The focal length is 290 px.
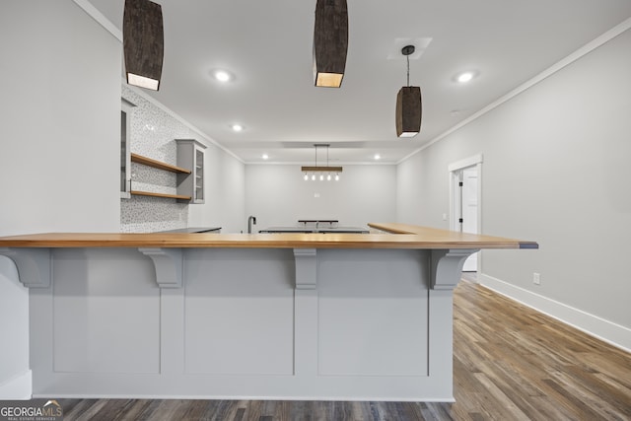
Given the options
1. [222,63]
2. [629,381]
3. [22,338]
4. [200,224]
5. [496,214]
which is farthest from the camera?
[200,224]

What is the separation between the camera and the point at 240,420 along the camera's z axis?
5.04 ft

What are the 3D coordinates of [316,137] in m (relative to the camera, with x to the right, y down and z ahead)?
(0.03, -1.50, 5.97)

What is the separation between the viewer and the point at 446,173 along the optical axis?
5.58 m

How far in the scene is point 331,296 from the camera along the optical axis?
1.72 meters

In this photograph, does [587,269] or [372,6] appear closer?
[372,6]

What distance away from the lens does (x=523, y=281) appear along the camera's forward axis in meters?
3.52

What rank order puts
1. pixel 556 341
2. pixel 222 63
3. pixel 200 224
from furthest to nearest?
pixel 200 224
pixel 222 63
pixel 556 341

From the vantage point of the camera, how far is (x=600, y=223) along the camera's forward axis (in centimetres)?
259

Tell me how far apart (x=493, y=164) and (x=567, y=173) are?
1.22 m

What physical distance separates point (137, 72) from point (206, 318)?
1.36 m

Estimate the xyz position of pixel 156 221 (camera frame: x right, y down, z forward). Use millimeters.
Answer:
(-2226, 152, 4047)

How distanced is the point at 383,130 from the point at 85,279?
196 inches

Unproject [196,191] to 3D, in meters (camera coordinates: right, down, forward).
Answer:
(-2.01, -0.32, 4.89)

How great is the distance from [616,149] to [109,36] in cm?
427

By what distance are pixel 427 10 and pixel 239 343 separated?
8.86 ft

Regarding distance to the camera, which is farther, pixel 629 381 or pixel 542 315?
pixel 542 315

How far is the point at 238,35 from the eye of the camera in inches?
99.4

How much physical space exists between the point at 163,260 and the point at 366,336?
49.0 inches

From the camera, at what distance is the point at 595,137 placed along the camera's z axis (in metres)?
2.64

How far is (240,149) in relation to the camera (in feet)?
23.5

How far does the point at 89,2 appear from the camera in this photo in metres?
2.08

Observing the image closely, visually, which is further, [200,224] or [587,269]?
[200,224]
